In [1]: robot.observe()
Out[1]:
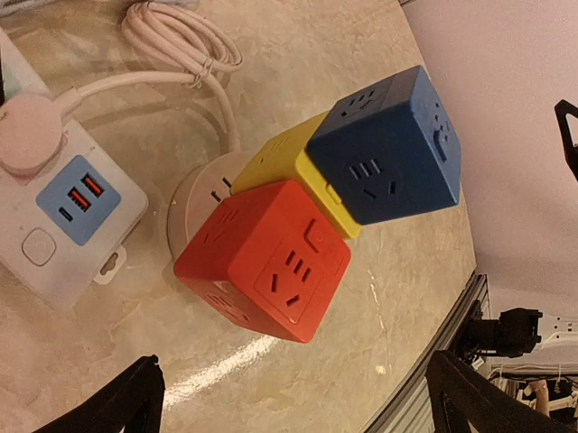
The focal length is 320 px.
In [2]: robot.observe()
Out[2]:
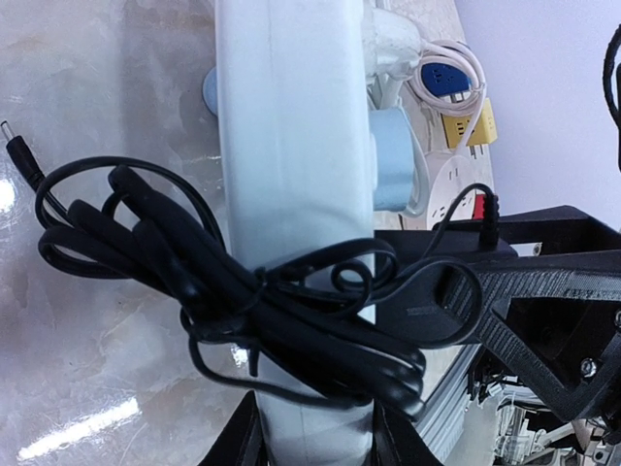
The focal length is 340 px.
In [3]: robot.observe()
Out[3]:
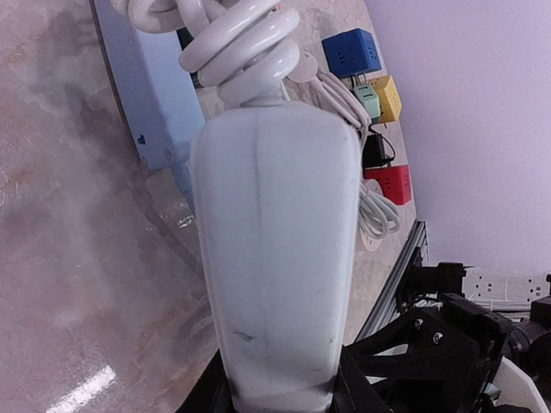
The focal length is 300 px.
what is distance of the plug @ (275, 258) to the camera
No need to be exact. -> 6 cm.
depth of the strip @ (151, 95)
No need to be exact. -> About 15 cm.
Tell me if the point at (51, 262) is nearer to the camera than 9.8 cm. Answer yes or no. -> no
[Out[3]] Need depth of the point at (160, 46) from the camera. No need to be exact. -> The camera is 14 cm from the point at (160, 46).
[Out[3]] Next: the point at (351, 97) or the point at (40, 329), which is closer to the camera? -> The point at (40, 329) is in front.
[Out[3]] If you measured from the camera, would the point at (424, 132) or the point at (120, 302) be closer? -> Should be the point at (120, 302).
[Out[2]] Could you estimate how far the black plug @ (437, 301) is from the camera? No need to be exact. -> Looks like 10 cm.
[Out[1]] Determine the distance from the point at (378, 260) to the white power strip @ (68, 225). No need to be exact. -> It comes to 31 cm.
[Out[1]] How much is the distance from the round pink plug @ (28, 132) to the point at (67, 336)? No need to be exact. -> Somewhere around 11 cm.
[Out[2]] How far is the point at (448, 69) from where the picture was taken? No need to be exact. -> It's roughly 34 cm from the lens.
